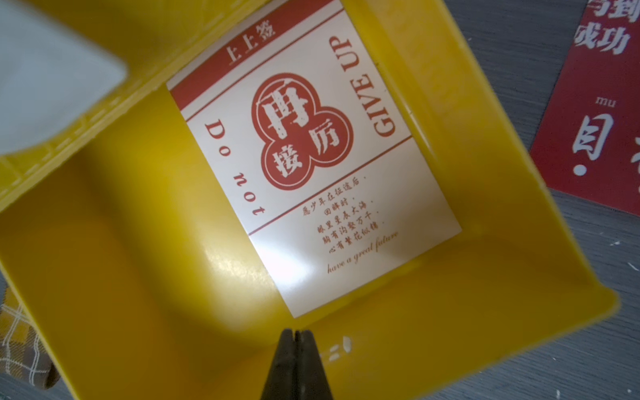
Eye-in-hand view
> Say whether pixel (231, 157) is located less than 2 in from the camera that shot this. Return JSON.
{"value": false}
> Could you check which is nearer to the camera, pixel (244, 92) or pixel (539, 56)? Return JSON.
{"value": "pixel (244, 92)"}
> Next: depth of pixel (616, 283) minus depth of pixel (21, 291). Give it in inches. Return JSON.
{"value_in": 3.1}
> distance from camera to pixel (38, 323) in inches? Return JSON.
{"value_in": 4.6}
